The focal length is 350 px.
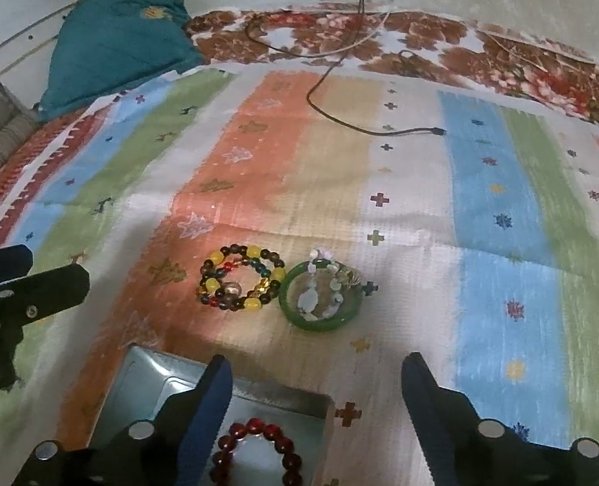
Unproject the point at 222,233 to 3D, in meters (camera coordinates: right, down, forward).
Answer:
(-0.079, -0.011, 0.356)

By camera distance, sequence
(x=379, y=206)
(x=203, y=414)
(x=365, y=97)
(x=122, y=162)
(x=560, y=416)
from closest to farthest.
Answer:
(x=203, y=414) < (x=560, y=416) < (x=379, y=206) < (x=122, y=162) < (x=365, y=97)

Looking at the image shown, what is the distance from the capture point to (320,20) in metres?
0.775

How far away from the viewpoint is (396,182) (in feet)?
1.276

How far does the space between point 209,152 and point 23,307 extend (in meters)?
0.384

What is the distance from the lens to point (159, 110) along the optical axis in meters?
0.563

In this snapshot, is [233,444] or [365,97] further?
[365,97]

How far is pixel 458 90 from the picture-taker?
56.3 centimetres

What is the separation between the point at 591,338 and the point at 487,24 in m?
0.840

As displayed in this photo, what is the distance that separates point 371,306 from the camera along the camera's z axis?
0.946 feet

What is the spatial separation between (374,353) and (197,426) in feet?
0.669

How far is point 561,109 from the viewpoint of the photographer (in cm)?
54.6

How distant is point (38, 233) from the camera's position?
1.267ft

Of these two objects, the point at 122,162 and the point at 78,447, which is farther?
the point at 122,162

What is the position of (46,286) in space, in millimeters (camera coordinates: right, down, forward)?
(-101, 14, 111)

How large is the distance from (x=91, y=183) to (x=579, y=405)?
0.637 meters

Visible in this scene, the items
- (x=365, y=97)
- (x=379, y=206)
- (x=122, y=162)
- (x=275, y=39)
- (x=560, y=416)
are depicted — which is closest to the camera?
(x=560, y=416)

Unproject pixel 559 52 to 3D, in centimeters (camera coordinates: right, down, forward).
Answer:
(66.0, -52.8, 62.3)

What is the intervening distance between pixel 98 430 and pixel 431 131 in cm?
51.3

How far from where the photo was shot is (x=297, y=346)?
0.271 meters

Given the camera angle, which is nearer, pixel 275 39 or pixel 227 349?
pixel 227 349

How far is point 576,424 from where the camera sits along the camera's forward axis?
19.2 cm

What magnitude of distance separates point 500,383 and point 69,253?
1.532ft
